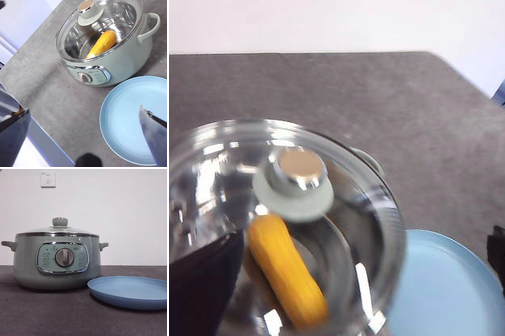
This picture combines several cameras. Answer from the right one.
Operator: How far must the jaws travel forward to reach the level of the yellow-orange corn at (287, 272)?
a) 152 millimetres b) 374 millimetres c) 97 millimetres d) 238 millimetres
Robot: a) 152 millimetres
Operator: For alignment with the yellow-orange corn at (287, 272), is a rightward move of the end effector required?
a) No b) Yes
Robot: a) No
